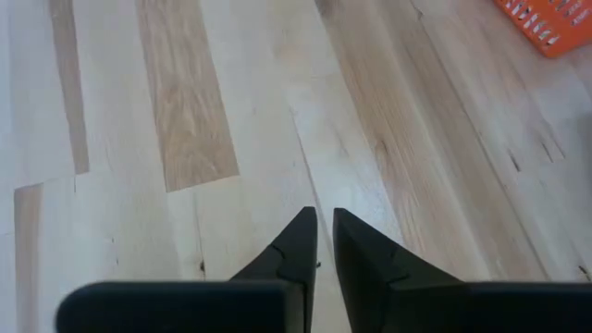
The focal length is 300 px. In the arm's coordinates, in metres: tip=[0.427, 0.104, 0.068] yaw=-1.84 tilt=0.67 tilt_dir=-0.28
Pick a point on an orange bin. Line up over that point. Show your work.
Orange bin: pixel (553, 21)
Spot straight below the gripper: (313, 237)
Error right in the picture ~ 0.168 m
Error up in the picture ~ 0.145 m
Picture right, in the arm's axes = (cos(yaw), sin(yaw)) = (cos(-1.84), sin(-1.84)) = (-0.266, -0.964)
Picture up, in the arm's axes = (-sin(yaw), cos(yaw)) = (0.964, -0.266)
Move = error right * picture right + error up * picture up = 0.168 * (-0.266, -0.964) + 0.145 * (0.964, -0.266) = (0.095, -0.201) m
Target = tip + move = (0.427, 0.104) + (0.095, -0.201) = (0.522, -0.097) m
Length of the move = sqrt(0.095**2 + (-0.201)**2) = 0.222 m
Lined up before the move (within 0.02 m)? 0.222 >= 0.02, so no
